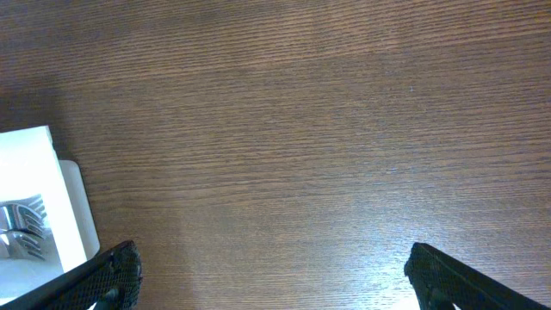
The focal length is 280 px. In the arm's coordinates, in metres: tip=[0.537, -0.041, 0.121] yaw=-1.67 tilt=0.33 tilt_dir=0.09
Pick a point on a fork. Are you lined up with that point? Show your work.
Fork: pixel (20, 244)
Spot straight below the gripper: (283, 181)
Error right in the image ≈ -0.221 m
Error up in the image ≈ -0.058 m
Image right, in the arm's axes = (cos(yaw), sin(yaw)) = (cos(-1.67), sin(-1.67)) = (-0.099, -0.995)
Image up, in the arm's axes = (-sin(yaw), cos(yaw)) = (0.995, -0.099)
Move = error right × image right + error up × image up = -0.221 × (-0.099, -0.995) + (-0.058) × (0.995, -0.099) = (-0.036, 0.226) m
New position = tip + move = (0.537, -0.041) + (-0.036, 0.226) = (0.501, 0.185) m
Distance to move = √((-0.036)² + 0.226²) = 0.229 m
Lined up (within 0.02 m)? 0.229 ≥ 0.02, so no
